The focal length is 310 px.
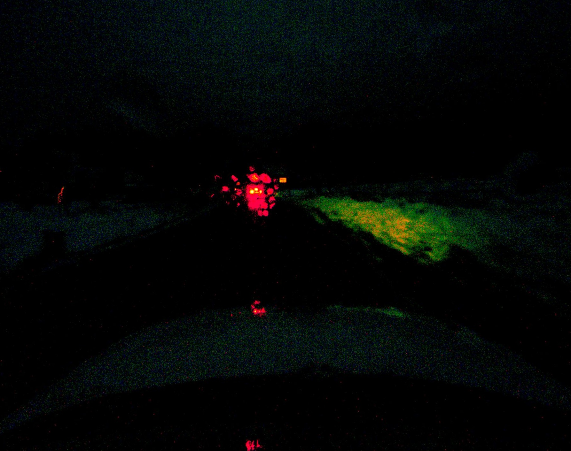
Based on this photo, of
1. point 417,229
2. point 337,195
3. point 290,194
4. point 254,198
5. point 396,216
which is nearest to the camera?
point 417,229

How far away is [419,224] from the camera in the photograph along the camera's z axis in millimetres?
7116

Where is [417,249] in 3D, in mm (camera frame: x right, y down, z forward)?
(2488, 444, 5854)

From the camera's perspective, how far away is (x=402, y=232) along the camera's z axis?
23.6 ft

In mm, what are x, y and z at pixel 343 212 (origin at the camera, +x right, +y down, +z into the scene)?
(2561, -576, 13737)

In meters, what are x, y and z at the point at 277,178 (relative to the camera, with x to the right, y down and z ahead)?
(-0.99, -6.12, 40.46)

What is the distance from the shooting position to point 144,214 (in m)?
39.5

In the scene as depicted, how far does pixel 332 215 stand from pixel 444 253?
909cm

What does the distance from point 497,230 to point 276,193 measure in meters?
36.9

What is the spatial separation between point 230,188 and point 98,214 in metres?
26.7

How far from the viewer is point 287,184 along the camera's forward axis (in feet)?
133

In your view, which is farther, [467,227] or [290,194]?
[290,194]

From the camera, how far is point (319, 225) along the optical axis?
42.1 feet

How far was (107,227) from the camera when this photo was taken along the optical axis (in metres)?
29.4

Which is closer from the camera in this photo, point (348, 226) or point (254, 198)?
point (348, 226)

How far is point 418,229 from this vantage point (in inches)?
267

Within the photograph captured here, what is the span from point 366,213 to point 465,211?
474cm

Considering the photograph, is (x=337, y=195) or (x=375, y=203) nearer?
(x=375, y=203)

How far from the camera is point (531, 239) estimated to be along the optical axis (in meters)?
4.25

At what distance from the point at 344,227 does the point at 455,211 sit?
4487 millimetres

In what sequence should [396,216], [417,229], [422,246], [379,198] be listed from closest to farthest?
[422,246], [417,229], [396,216], [379,198]

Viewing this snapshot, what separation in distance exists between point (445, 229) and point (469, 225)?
19.5 inches

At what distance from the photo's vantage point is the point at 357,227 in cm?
984
